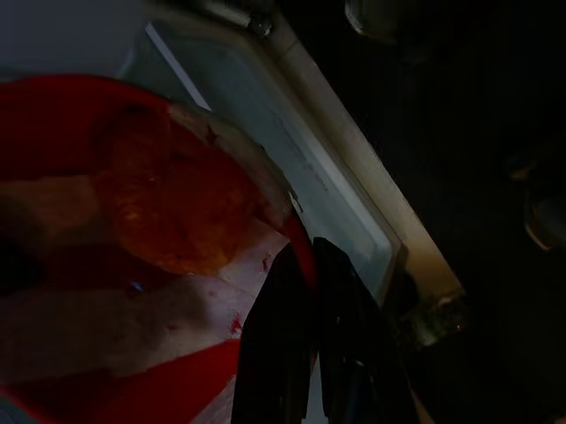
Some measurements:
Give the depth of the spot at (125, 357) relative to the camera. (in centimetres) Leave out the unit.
14.0
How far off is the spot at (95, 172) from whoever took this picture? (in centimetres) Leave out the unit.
12.5
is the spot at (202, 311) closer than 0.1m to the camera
No
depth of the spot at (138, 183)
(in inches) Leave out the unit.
4.8
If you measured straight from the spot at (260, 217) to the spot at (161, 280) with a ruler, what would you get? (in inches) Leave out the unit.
2.4
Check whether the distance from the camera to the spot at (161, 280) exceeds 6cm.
Yes
